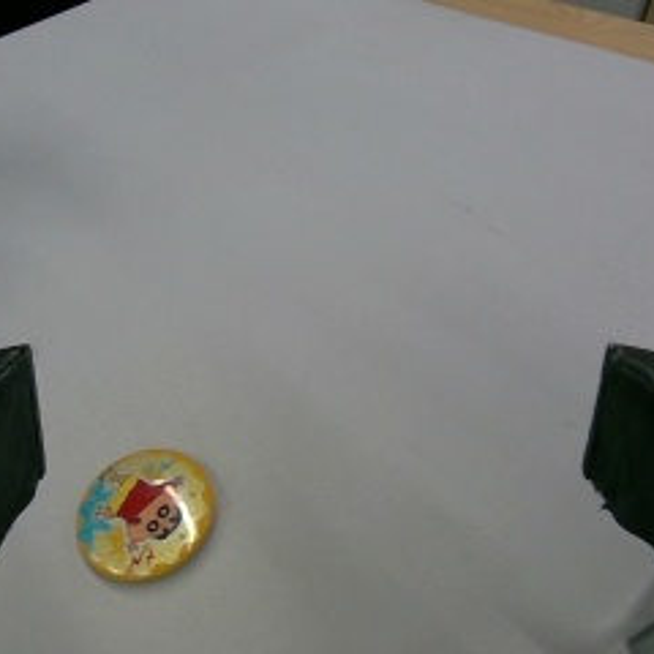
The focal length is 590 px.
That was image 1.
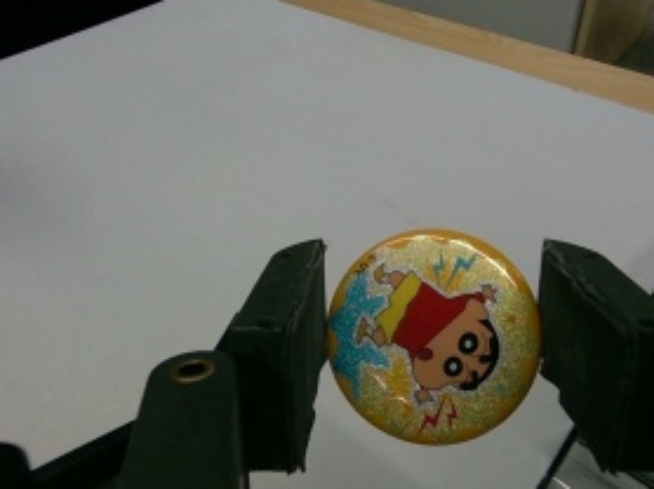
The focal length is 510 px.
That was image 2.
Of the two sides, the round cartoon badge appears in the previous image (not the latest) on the left.
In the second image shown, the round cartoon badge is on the right.
